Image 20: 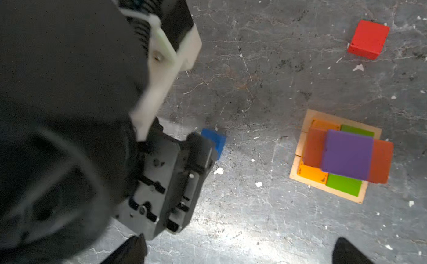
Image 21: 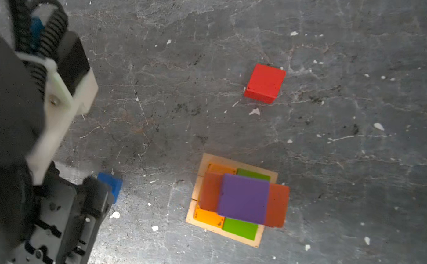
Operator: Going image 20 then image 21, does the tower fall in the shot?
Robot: yes
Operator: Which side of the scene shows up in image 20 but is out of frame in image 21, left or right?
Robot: left
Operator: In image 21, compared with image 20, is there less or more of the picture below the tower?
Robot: less
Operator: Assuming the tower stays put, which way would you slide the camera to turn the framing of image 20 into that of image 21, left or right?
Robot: right
